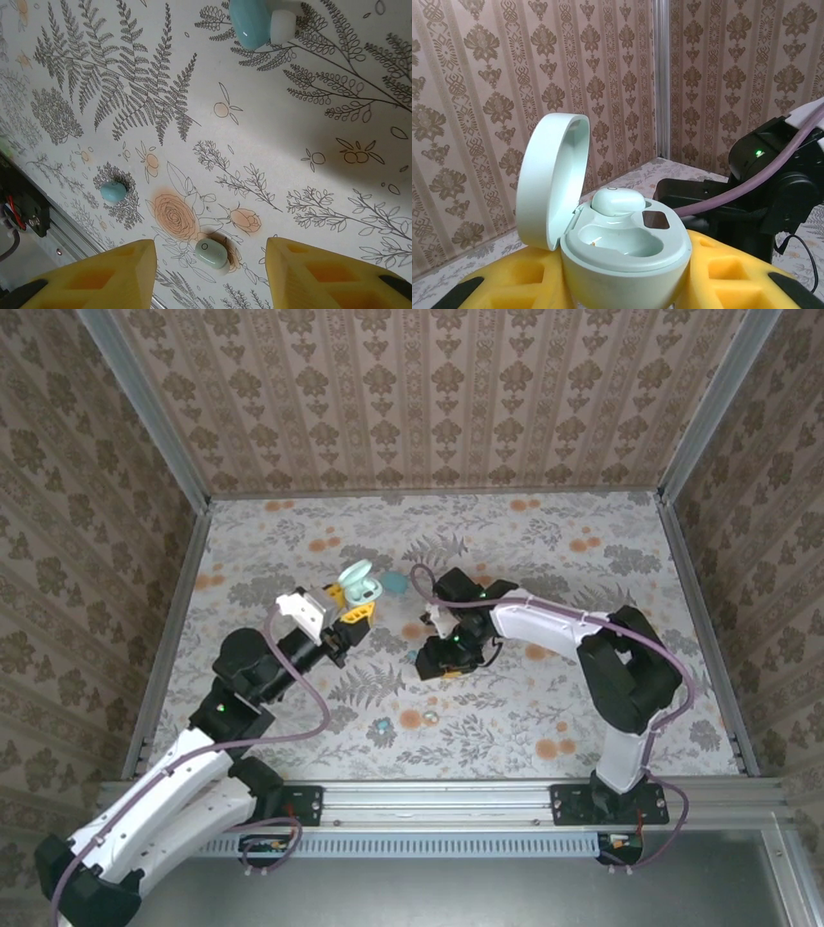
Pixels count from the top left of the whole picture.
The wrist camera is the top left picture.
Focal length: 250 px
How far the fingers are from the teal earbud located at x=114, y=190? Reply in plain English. The Euclidean distance from the gripper fingertips to the teal earbud located at x=114, y=190 is 12.3 centimetres.
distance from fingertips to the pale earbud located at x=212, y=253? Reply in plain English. Measured at the fingertips, my distance to the pale earbud located at x=212, y=253 is 6.9 centimetres.
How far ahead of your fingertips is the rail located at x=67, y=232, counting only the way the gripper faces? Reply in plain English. Along the tool axis, the rail located at x=67, y=232 sits beyond the tool tip by 16.5 centimetres.
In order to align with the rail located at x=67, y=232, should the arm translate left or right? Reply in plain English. Compared with the jaws, the rail located at x=67, y=232 is off to the left.
